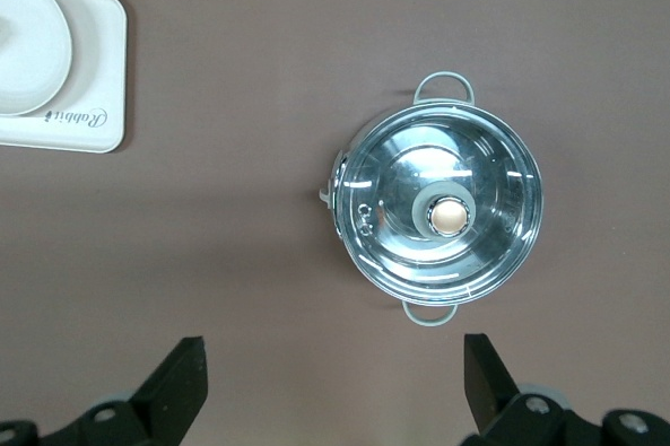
Input: What is the depth gap between the gripper fingertips and the steel pot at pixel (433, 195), along the approach direction only in cm?
Output: 31.1 centimeters
Input: For the steel pot, what's the left/right correction for the gripper in cm?
Output: right by 8.8 centimeters
